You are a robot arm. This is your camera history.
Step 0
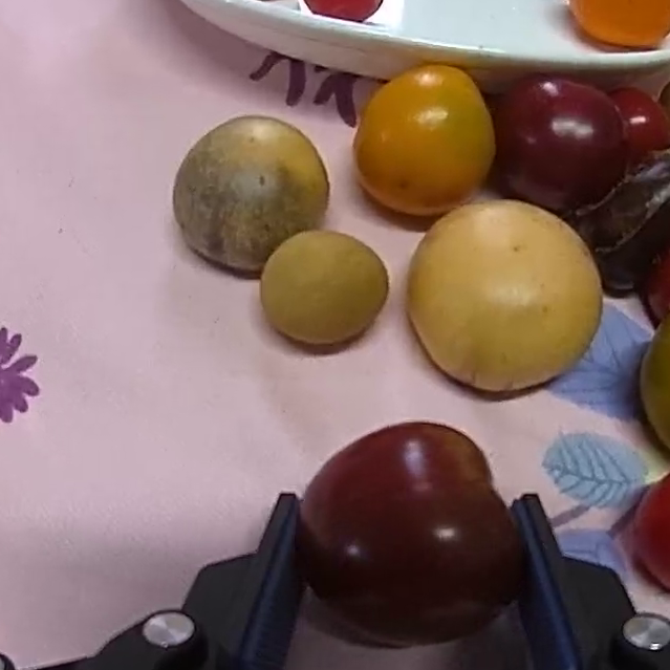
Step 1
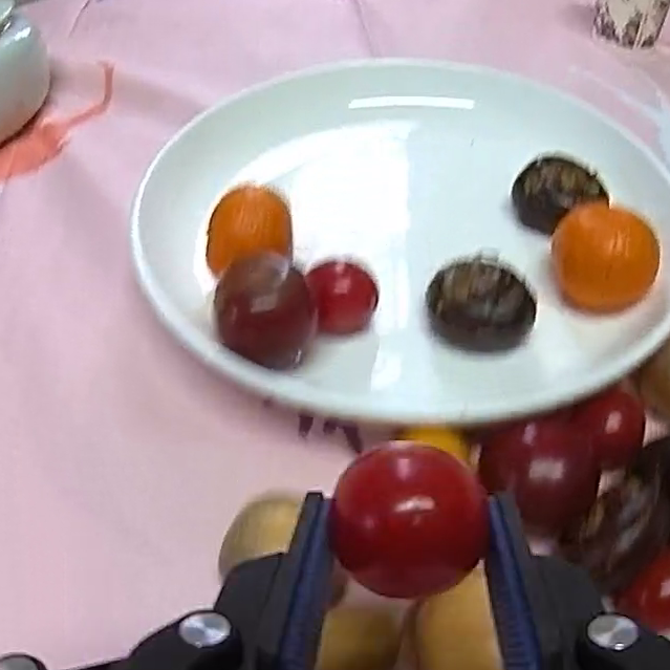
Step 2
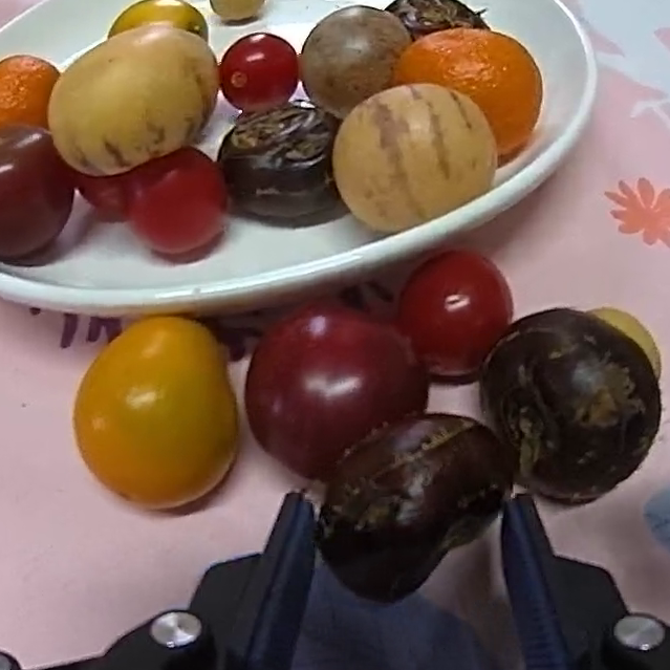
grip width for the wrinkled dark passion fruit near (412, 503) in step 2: 2.7 cm.
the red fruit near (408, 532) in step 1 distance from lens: 10.5 cm.
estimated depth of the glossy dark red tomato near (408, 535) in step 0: 9.7 cm.
